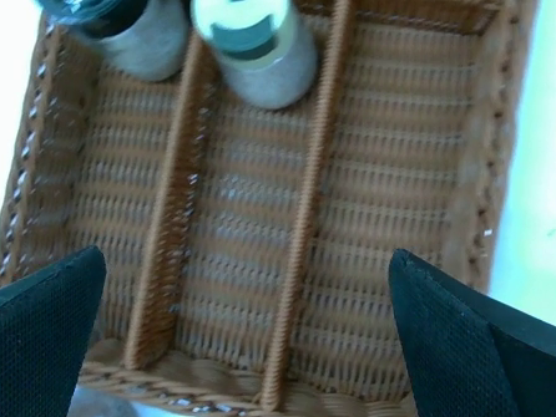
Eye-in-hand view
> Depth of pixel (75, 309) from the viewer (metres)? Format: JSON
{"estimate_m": 0.127}
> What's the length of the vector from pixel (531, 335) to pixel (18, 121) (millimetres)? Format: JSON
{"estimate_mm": 390}
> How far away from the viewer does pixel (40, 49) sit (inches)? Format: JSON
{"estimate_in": 12.1}
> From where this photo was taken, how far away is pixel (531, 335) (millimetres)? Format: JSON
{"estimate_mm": 83}
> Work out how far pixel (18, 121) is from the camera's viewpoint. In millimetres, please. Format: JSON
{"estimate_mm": 372}
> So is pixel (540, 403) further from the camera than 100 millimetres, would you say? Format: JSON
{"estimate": false}
